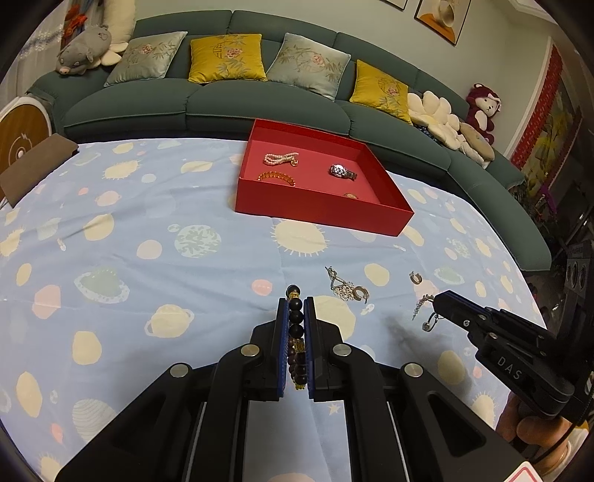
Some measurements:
Query: Can you tell how far the surface at (441, 204) is from the camera?
Result: 0.482 metres
Query: Please determine whether the surface at (244, 151) is closer to the camera than the surface at (315, 103).
Result: Yep
Query: In this photo, does the surface at (284, 271) lie less than 0.1 metres from the point the shot was taken from?
Result: Nope
Query: Need the closer of the surface at (143, 350) and the surface at (430, 336) to the camera.
Result: The surface at (143, 350)
Query: Estimate how far from the lens the surface at (126, 147) is.
Result: 0.318 metres
Query: How far do you reckon the surface at (315, 103) is from the surface at (126, 147)?
Result: 0.833 metres
Query: How far does the surface at (430, 336) sit from the surface at (143, 350)?
Result: 0.289 metres
